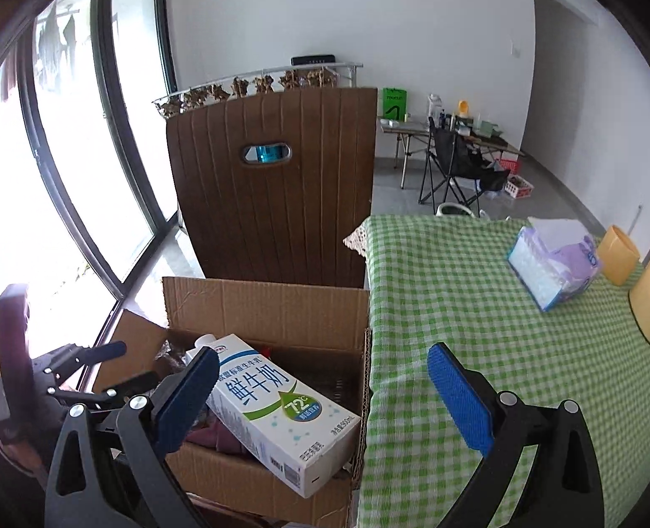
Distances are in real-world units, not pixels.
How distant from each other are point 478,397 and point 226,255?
555mm

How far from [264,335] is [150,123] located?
1851 millimetres

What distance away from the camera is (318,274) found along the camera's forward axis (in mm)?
572

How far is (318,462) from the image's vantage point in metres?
0.157

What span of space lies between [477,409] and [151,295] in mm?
1652

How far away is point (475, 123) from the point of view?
5.091 ft

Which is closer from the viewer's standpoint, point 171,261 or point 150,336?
point 150,336

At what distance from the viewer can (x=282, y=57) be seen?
1.575 meters

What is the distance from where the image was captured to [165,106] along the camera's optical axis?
1.131m

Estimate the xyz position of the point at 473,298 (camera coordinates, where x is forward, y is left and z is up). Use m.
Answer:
(0.258, -0.170, -0.039)

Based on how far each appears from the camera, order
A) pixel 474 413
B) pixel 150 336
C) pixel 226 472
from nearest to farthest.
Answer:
pixel 474 413, pixel 226 472, pixel 150 336

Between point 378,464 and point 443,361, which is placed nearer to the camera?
point 443,361

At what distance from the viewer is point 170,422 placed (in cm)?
6.2

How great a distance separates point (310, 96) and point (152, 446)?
1.590 feet

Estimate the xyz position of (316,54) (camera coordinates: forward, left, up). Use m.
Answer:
(1.556, 0.067, 1.679)

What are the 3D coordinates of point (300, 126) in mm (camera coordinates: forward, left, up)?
(410, 42, 243)

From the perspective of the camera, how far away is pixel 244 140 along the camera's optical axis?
424 mm

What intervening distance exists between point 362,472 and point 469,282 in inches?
9.33

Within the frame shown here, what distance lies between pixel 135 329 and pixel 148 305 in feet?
3.933

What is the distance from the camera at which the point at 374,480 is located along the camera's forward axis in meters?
0.142

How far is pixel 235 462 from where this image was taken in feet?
0.728

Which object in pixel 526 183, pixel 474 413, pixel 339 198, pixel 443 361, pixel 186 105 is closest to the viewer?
pixel 474 413

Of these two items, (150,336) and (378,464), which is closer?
(378,464)
